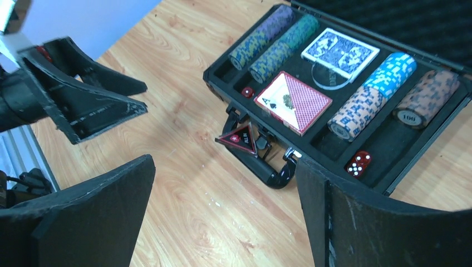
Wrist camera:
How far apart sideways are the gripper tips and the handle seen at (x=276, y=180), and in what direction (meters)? right: 0.066 meters
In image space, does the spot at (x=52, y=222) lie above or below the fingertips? below
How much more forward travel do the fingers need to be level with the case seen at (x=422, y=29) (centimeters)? 24.0 centimeters
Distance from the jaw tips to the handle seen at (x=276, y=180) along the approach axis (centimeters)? 8.2 centimeters
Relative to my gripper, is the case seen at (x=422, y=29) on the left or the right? right
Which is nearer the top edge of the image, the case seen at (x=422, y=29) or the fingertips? the case seen at (x=422, y=29)
